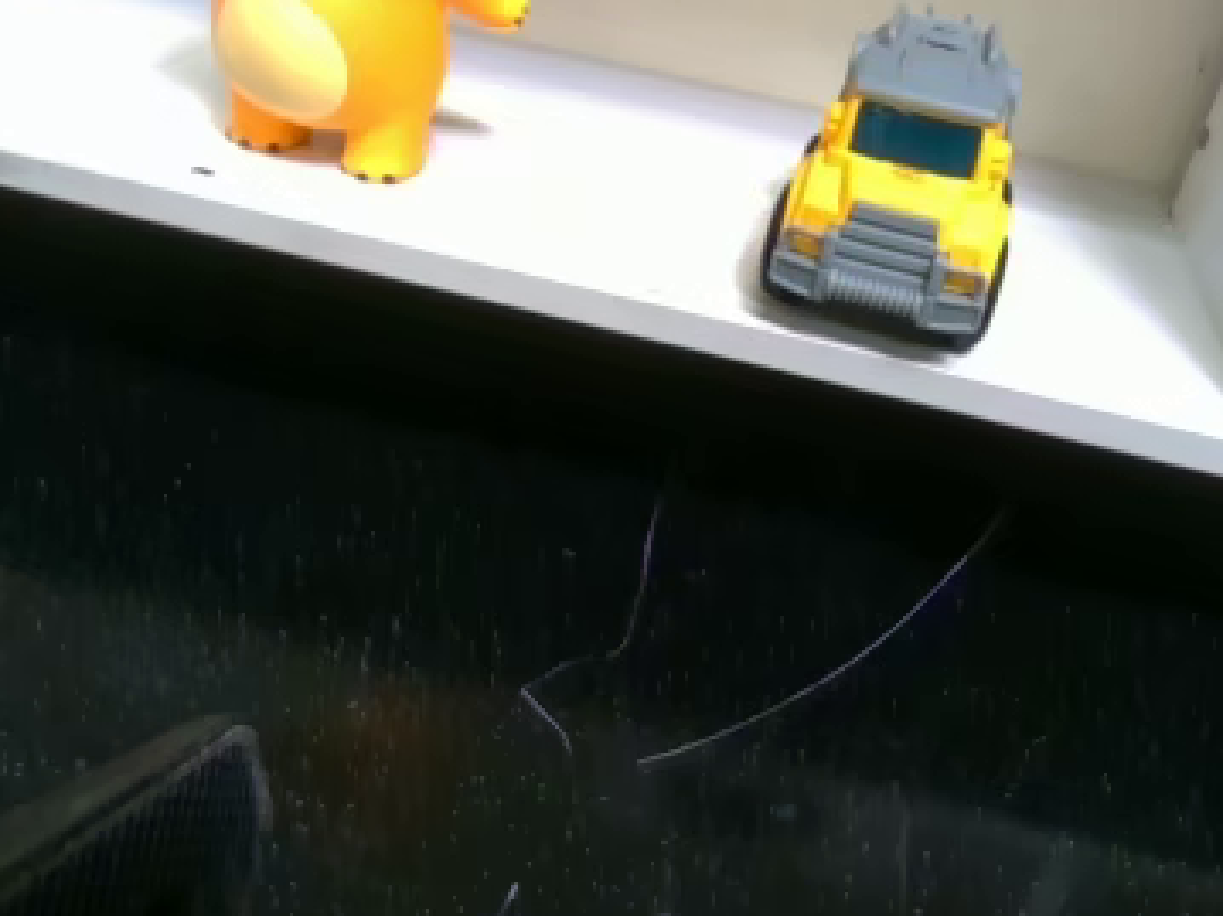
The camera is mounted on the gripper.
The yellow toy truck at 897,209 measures 5cm across.
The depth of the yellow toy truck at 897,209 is 27cm.
